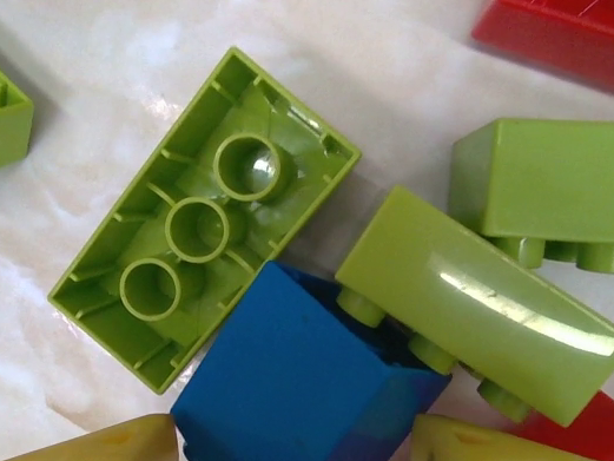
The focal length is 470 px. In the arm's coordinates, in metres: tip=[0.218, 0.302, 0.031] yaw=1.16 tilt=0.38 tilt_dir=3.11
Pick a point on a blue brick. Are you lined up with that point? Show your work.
Blue brick: pixel (291, 404)
Spot straight below the gripper: (294, 437)
Error right in the picture ≈ 0.001 m
Error up in the picture ≈ 0.011 m
Picture right, in the arm's axes = (cos(yaw), sin(yaw)) = (cos(1.16), sin(1.16)) = (0.399, 0.917)
Picture up, in the arm's axes = (-sin(yaw), cos(yaw)) = (-0.917, 0.399)
Move = error right × picture right + error up × picture up = 0.001 × (0.399, 0.917) + 0.011 × (-0.917, 0.399) = (-0.010, 0.005) m
Target = tip + move = (0.218, 0.302) + (-0.010, 0.005) = (0.208, 0.307) m
Distance to move = √((-0.010)² + 0.005²) = 0.011 m
Lined up (within 0.02 m)? 0.011 < 0.02, so yes
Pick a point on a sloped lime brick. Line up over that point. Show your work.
Sloped lime brick: pixel (468, 298)
Spot straight below the gripper: (294, 437)
Error right in the picture ≈ 0.029 m
Error up in the picture ≈ 0.030 m
Picture right, in the arm's axes = (cos(yaw), sin(yaw)) = (cos(1.16), sin(1.16)) = (0.399, 0.917)
Picture up, in the arm's axes = (-sin(yaw), cos(yaw)) = (-0.917, 0.399)
Move = error right × picture right + error up × picture up = 0.029 × (0.399, 0.917) + 0.030 × (-0.917, 0.399) = (-0.016, 0.039) m
Target = tip + move = (0.218, 0.302) + (-0.016, 0.039) = (0.202, 0.341) m
Distance to move = √((-0.016)² + 0.039²) = 0.042 m
Lined up to begin with (within 0.02 m)? 0.042 ≥ 0.02, so no
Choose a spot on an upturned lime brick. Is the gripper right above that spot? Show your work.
Upturned lime brick: pixel (203, 216)
Spot straight below the gripper: (294, 437)
Error right in the picture ≈ -0.022 m
Error up in the picture ≈ 0.044 m
Picture right, in the arm's axes = (cos(yaw), sin(yaw)) = (cos(1.16), sin(1.16)) = (0.399, 0.917)
Picture up, in the arm's axes = (-sin(yaw), cos(yaw)) = (-0.917, 0.399)
Move = error right × picture right + error up × picture up = -0.022 × (0.399, 0.917) + 0.044 × (-0.917, 0.399) = (-0.049, -0.003) m
Target = tip + move = (0.218, 0.302) + (-0.049, -0.003) = (0.169, 0.299) m
Distance to move = √((-0.049)² + (-0.003)²) = 0.049 m
Lined up (within 0.02 m)? 0.049 ≥ 0.02, so no
